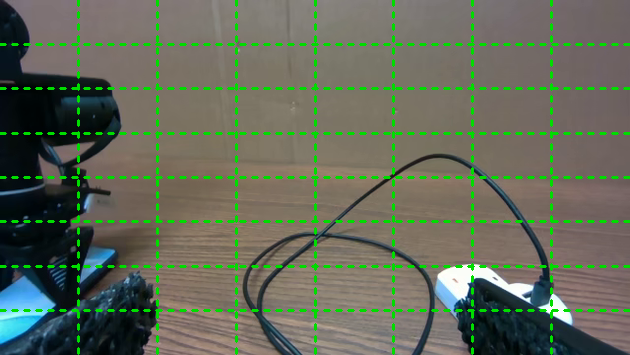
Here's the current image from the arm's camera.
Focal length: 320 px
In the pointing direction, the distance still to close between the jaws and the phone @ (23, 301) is 16.2 cm.
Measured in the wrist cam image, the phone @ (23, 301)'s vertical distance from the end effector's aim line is 17.4 cm down.
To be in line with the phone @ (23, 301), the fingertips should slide 28.8 cm left.
